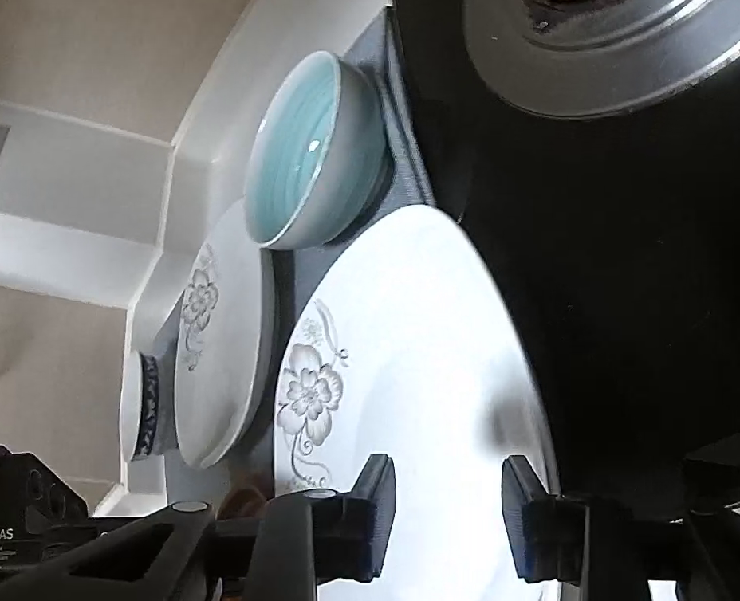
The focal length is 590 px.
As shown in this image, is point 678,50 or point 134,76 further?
point 134,76

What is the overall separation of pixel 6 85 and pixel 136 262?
0.262 m

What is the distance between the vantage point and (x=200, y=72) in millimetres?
591

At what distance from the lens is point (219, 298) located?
525mm

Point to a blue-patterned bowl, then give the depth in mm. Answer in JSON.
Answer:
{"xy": [147, 407], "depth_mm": 546}

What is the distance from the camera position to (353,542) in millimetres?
100

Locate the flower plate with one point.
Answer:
[422, 391]

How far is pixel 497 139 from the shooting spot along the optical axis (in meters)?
0.256

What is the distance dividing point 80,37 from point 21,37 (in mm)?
68

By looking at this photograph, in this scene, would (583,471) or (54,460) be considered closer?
(583,471)

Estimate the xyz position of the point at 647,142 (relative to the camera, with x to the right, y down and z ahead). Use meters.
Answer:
(0.095, -0.057, 0.188)

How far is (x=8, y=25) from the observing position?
0.480m

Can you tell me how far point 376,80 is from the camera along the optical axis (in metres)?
0.353

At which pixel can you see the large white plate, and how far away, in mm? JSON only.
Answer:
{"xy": [222, 351], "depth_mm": 493}

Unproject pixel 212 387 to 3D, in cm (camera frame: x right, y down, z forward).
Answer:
(-13.7, 7.3, 50.1)

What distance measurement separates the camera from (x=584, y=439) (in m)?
0.189

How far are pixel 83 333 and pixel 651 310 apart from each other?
67.1 cm

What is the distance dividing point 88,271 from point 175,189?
5.46 inches

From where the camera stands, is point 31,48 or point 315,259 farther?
point 31,48

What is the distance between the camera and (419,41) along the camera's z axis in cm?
33.3
